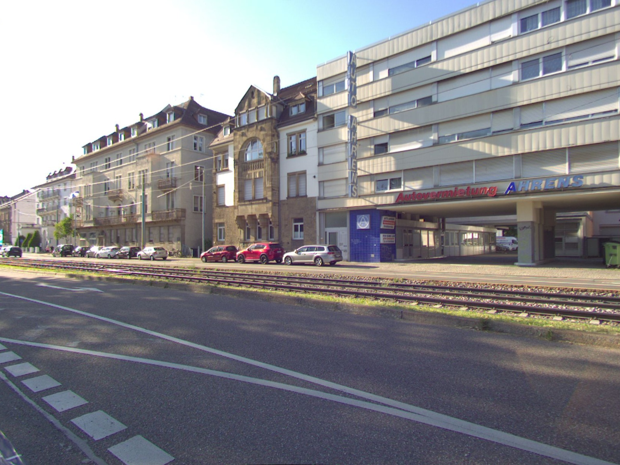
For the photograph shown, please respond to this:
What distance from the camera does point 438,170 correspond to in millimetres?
26365

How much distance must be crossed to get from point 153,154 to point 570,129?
44.6 meters

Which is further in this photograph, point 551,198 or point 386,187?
point 386,187

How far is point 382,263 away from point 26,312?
23.1 metres

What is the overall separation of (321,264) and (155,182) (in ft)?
99.5

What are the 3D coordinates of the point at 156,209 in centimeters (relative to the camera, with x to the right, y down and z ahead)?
(-1940, -284, 4764)

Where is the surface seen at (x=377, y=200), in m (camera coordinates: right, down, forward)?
(4.95, -2.27, 28.85)

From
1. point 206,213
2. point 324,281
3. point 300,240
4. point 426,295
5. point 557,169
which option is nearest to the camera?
point 426,295

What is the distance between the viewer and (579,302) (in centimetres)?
994

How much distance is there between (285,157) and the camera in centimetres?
3465

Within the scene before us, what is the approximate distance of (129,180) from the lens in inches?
2082

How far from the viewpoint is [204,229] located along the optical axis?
156 feet

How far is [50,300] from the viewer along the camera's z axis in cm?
931

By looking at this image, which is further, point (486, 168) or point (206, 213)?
point (206, 213)

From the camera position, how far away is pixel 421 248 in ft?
114

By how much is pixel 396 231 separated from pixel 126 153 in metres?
41.2

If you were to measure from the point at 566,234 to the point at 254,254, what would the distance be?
95.7 feet

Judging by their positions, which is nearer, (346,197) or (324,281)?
(324,281)

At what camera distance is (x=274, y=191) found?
34729 mm

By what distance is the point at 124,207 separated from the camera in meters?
53.3

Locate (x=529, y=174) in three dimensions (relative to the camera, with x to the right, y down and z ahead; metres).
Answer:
(12.71, -3.24, 23.15)

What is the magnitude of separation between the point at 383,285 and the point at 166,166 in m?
39.9

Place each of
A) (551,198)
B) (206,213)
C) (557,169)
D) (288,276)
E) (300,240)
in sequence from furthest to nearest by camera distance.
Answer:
(206,213) → (300,240) → (551,198) → (557,169) → (288,276)
